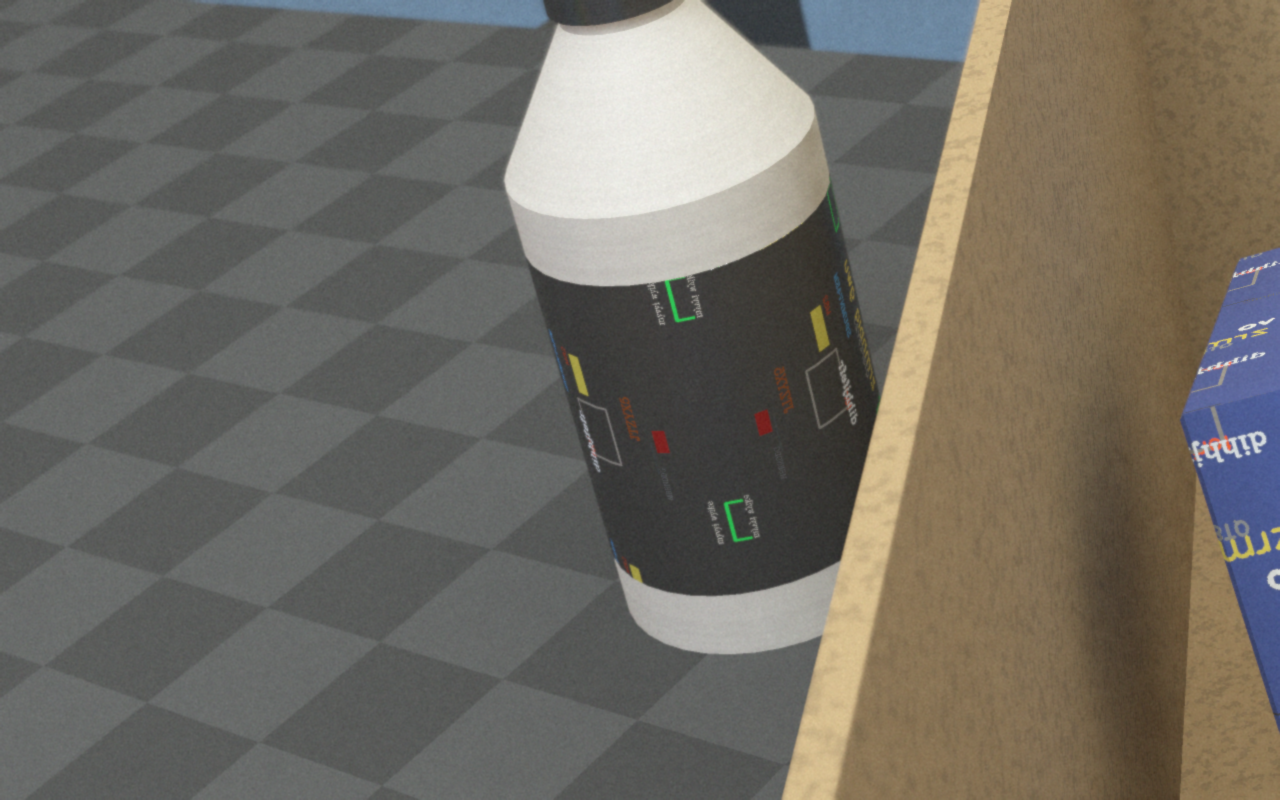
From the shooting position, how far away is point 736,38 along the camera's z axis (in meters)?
0.515

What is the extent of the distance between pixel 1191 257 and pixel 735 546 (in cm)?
12.2

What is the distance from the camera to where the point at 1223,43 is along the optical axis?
541mm

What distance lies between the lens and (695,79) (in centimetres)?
50.2

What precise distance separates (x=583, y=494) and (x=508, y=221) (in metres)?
0.168

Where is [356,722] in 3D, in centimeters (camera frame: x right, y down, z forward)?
(-6.1, 6.9, 56.1)

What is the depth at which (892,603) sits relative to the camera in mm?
255

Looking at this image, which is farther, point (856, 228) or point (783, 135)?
point (856, 228)

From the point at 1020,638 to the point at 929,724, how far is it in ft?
0.199

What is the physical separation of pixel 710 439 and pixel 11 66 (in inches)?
22.38

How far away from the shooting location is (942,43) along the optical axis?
2.558m

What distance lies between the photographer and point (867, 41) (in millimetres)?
2608

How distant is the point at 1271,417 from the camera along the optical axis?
35.1cm

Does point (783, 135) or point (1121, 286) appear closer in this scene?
point (1121, 286)

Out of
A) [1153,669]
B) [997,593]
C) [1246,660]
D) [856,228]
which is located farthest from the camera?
[856,228]

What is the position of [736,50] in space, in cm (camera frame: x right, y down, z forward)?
(1.9, -6.8, 51.1)

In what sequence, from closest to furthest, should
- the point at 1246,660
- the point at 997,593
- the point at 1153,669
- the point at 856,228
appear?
1. the point at 997,593
2. the point at 1153,669
3. the point at 1246,660
4. the point at 856,228

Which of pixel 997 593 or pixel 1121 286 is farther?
pixel 1121 286

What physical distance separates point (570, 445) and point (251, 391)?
4.47 inches

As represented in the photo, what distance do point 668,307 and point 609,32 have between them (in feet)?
0.178

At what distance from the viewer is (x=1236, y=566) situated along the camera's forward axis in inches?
14.08

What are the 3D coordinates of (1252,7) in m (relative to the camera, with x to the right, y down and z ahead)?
(0.126, -0.081, 0.536)

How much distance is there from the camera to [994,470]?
0.318 m
